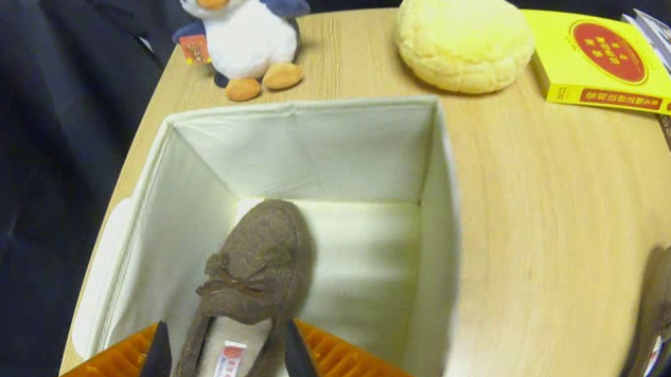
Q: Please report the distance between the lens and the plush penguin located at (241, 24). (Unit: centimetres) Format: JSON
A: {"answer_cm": 37.1}
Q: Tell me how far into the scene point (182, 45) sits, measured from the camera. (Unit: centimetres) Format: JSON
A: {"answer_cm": 40.9}
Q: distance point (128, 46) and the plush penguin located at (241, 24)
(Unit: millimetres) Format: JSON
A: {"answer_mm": 553}
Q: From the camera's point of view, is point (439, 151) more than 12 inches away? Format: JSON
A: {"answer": false}
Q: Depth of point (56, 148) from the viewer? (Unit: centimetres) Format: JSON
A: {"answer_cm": 63.3}
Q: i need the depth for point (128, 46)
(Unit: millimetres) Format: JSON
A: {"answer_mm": 702}
